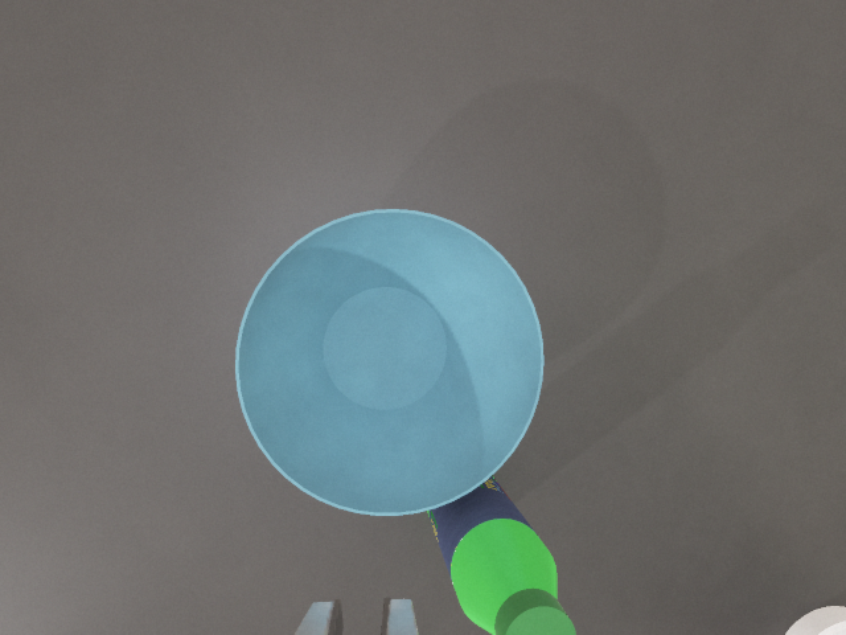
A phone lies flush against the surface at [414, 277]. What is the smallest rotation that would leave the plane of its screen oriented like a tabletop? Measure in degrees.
About 46°
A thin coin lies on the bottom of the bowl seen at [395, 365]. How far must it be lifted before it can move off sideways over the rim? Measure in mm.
About 66 mm
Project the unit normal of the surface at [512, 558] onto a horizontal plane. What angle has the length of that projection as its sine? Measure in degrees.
About 68°
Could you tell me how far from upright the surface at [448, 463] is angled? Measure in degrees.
About 26°
